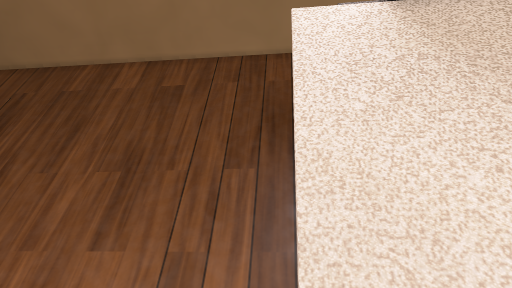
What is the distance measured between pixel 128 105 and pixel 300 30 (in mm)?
1332

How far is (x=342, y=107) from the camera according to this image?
1.234ft

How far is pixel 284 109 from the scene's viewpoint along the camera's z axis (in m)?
1.530

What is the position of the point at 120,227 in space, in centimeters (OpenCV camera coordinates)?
(-44.2, 27.3, 116.5)

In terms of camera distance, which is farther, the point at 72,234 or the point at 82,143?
the point at 82,143

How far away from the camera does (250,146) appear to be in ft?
4.538

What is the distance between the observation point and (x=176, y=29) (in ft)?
5.968

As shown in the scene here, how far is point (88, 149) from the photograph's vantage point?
4.814ft

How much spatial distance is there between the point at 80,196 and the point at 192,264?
53.1 cm

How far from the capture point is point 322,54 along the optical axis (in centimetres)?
45.8

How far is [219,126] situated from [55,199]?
0.664m

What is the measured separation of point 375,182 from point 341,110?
0.100m

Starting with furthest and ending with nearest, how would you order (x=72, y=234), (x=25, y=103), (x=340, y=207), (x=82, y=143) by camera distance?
(x=25, y=103) > (x=82, y=143) > (x=72, y=234) > (x=340, y=207)

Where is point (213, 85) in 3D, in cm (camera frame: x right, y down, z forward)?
(-20.5, -28.2, 172.0)

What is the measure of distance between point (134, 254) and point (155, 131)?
57.7 cm

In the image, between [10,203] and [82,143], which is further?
[82,143]

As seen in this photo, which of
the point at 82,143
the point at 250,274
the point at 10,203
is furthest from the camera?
the point at 82,143

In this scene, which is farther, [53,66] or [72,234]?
[53,66]

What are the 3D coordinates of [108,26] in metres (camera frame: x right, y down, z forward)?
(-0.756, -0.602, 1.831)

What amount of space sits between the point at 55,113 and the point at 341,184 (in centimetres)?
172.3

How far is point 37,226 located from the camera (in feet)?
3.946

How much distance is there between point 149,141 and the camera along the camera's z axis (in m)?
1.465

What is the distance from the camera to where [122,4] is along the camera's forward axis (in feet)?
5.728
